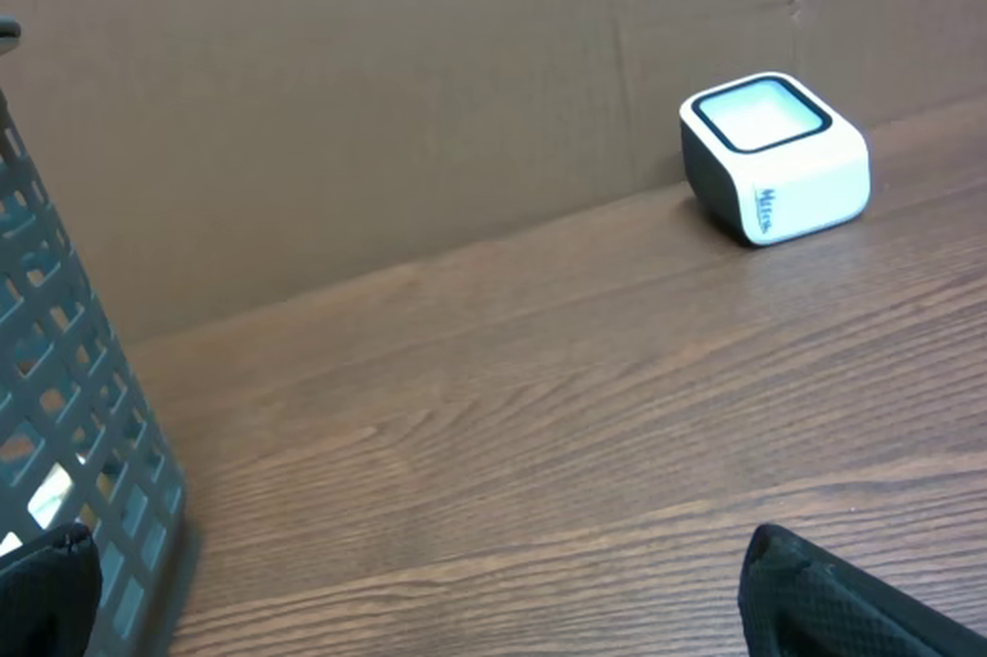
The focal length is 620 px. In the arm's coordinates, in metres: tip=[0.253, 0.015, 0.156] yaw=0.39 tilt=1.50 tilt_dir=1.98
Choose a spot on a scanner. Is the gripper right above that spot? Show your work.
Scanner: at (772, 159)
Going straight down, the gripper lands: below the image
Gap right in the image ≈ 0.233 m
Gap up in the image ≈ 0.364 m
Image right, in the arm's axes = (cos(yaw), sin(yaw)) = (cos(0.39), sin(0.39)) = (0.925, 0.380)
Image up, in the arm's axes = (-sin(yaw), cos(yaw)) = (-0.380, 0.925)
Move = gap right · image right + gap up · image up = 0.233 · (0.925, 0.380) + 0.364 · (-0.380, 0.925) = (0.077, 0.425) m
New position = tip + move = (0.253, 0.015) + (0.077, 0.425) = (0.330, 0.440) m
Distance to move = √(0.077² + 0.425²) = 0.432 m
Lined up (within 0.02 m)? 0.432 ≥ 0.02, so no
